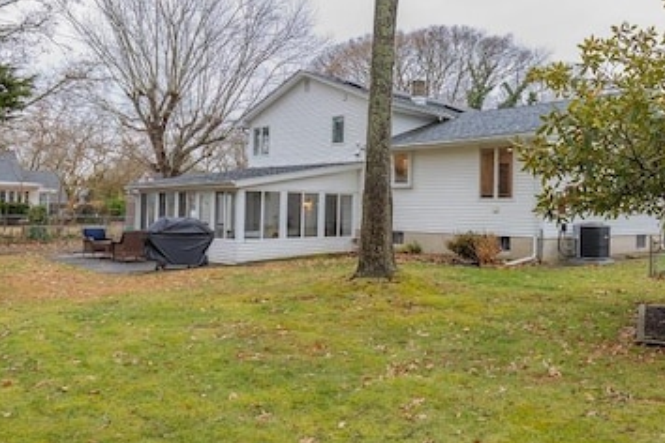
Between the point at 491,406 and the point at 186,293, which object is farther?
the point at 186,293

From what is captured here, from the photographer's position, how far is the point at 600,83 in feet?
22.8

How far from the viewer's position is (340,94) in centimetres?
2063

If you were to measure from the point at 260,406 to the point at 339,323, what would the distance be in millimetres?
2768

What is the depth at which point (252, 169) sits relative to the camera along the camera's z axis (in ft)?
75.7

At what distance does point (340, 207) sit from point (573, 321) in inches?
488

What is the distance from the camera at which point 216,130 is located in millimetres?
31041

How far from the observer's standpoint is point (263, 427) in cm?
448

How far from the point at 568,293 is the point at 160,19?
2379 centimetres

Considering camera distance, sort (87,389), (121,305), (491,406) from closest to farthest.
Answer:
(491,406) < (87,389) < (121,305)

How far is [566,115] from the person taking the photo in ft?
22.0

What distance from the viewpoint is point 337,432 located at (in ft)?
14.2

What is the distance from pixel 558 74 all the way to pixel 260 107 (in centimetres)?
1821

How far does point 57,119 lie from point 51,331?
101 feet

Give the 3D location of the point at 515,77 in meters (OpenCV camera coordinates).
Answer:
(11.38, -8.95, 34.93)

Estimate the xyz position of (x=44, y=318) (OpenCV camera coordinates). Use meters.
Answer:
(-3.76, 1.26, 8.80)

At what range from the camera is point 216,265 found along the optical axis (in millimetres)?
17001

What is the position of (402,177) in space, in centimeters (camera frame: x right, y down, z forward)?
(230, -143, 1877)

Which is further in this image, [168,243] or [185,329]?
[168,243]

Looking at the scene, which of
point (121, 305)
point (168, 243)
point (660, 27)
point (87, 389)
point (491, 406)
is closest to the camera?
point (491, 406)

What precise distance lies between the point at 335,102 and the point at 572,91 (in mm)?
14234

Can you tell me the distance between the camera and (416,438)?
4.10 metres

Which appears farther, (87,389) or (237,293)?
(237,293)
